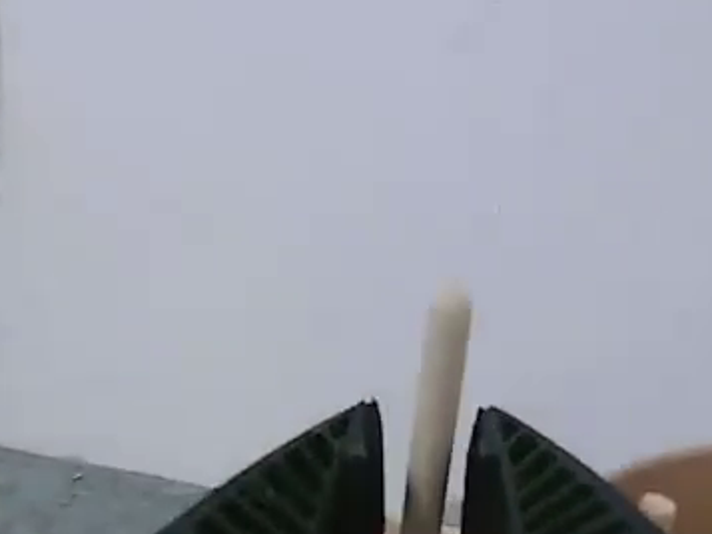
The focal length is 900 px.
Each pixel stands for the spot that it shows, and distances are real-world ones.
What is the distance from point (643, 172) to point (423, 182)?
0.409 feet

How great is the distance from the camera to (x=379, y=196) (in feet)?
1.739

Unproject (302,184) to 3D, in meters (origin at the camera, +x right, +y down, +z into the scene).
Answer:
(-0.033, -0.050, 0.553)

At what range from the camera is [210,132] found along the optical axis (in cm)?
57.7

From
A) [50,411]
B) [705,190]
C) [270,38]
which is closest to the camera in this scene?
[705,190]

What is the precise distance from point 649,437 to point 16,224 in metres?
0.451

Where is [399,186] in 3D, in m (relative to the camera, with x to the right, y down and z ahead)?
(0.025, -0.047, 0.523)

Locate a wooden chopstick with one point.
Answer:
[441, 365]

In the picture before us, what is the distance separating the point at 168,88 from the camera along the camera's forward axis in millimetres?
586

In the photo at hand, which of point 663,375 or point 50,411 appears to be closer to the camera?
point 663,375

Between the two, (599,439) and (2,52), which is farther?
(2,52)

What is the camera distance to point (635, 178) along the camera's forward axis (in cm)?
45.6

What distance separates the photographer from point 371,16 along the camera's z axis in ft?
1.682

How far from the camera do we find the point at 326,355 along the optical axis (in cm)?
56.4

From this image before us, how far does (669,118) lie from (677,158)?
2.1 cm

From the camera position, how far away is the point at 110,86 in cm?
60.6

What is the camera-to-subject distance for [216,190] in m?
0.582

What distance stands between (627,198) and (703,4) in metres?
0.102
